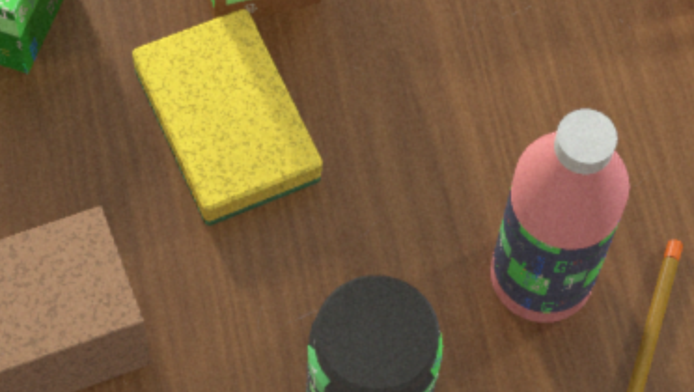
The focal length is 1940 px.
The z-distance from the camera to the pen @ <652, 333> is 1108 mm.
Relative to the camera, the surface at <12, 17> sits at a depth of 1110 mm.
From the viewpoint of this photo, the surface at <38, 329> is 1034 mm away.
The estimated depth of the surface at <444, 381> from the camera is 1102 mm.
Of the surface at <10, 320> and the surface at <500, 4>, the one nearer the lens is the surface at <10, 320>.
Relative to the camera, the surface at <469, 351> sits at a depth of 1109 mm.
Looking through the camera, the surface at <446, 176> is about 1154 mm away.
